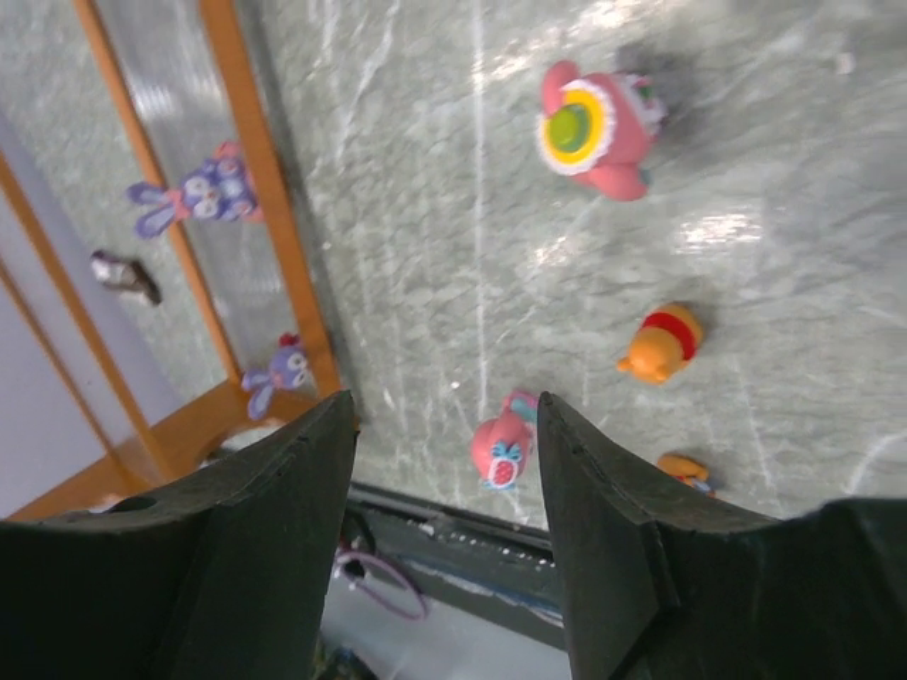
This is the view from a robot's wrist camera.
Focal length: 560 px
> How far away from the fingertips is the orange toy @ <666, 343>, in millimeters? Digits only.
140
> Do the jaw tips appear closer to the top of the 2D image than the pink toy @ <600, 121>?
no
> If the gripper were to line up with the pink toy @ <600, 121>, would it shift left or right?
right
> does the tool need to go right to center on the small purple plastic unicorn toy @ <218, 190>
no
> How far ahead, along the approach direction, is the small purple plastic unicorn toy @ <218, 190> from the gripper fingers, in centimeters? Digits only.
25.7
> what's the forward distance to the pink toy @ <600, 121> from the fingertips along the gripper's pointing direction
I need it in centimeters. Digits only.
10.5
